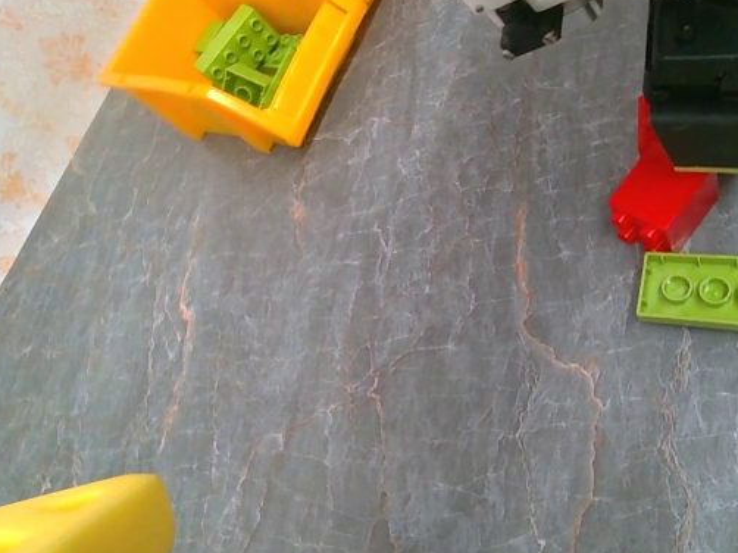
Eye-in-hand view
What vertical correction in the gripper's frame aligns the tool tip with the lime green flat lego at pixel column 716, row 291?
down 4.1 centimetres

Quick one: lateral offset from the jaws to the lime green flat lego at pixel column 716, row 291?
right 11.6 centimetres

